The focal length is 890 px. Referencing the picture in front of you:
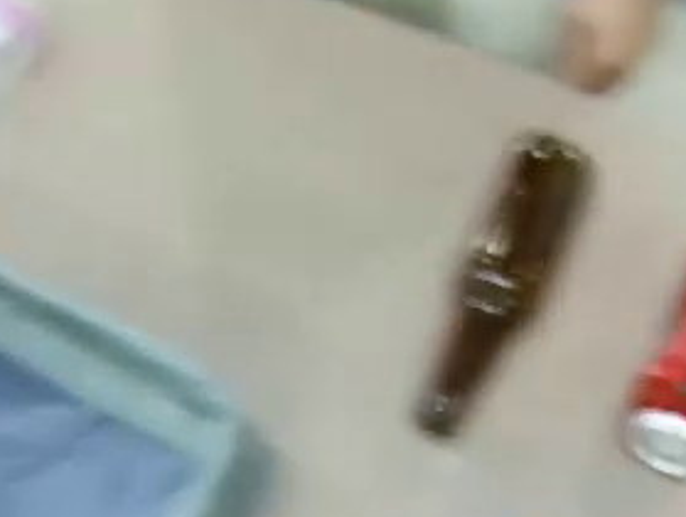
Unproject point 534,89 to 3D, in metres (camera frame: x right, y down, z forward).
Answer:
(0.136, -0.120, 0.619)

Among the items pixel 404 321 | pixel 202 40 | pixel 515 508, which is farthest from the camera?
pixel 202 40

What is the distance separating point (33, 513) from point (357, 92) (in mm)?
355

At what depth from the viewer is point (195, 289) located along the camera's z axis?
56.3cm

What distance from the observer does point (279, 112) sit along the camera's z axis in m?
0.62

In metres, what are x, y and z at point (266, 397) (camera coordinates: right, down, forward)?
(-0.045, 0.082, 0.526)

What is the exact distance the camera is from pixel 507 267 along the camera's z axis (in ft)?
1.65

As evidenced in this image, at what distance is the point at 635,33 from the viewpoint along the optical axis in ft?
2.33

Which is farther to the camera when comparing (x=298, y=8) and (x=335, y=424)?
(x=298, y=8)

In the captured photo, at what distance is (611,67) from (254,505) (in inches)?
18.39

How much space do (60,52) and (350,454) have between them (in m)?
0.39

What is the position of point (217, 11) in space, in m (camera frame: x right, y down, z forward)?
(-0.092, -0.192, 0.671)

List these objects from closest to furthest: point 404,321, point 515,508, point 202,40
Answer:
1. point 515,508
2. point 404,321
3. point 202,40

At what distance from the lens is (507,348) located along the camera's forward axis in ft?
1.74

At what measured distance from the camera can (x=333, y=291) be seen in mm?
556

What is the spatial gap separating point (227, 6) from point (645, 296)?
1.227ft

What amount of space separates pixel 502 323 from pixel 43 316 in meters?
0.26

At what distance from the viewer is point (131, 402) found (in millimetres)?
507

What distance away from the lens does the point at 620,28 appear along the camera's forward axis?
2.304 feet

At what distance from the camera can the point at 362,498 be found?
494mm

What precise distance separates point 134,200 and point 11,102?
147 mm

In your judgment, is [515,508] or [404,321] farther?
[404,321]

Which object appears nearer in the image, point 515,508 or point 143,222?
point 515,508
